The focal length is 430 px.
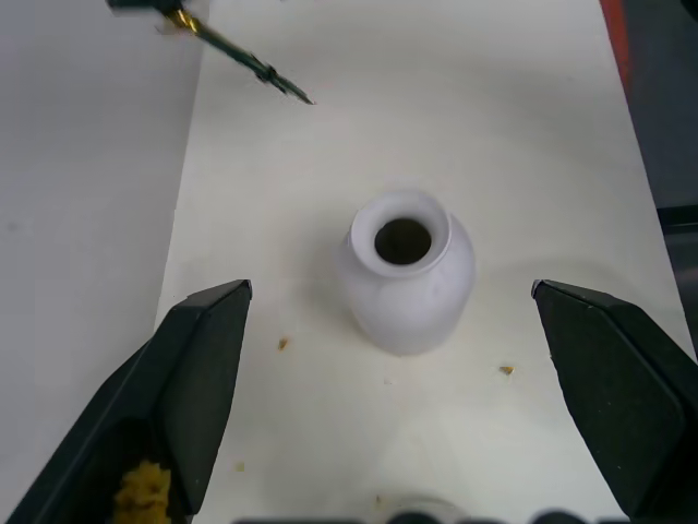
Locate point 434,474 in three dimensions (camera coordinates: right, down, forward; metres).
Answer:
(0.055, 0.135, 0.278)

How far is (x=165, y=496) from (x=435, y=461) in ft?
0.82

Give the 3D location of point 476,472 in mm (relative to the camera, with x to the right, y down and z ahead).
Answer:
(81, 132, 274)

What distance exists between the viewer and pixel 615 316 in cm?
7.2

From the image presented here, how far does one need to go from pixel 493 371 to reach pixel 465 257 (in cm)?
11.3

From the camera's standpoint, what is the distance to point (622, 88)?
14.12 inches

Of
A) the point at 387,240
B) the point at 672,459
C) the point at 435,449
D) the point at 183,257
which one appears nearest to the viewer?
the point at 672,459

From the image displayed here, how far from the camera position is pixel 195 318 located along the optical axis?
72 mm

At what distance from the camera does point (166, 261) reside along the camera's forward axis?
14.40 inches

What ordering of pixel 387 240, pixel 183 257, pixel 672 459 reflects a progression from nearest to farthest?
pixel 672 459 → pixel 387 240 → pixel 183 257

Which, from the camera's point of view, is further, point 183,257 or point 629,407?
point 183,257

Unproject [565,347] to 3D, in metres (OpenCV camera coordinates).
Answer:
(0.046, 0.017, 0.090)

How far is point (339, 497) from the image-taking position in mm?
282

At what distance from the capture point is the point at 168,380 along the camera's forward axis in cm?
6.1

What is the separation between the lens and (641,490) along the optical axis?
68mm

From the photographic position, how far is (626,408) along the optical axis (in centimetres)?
7.0

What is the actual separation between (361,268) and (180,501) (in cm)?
15.1

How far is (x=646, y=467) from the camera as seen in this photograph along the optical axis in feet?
0.22

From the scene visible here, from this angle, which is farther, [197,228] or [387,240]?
[197,228]

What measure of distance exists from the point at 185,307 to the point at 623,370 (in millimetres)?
74

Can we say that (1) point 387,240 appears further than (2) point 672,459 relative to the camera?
Yes

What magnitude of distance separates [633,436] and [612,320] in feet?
0.06

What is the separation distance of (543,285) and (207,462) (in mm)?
79
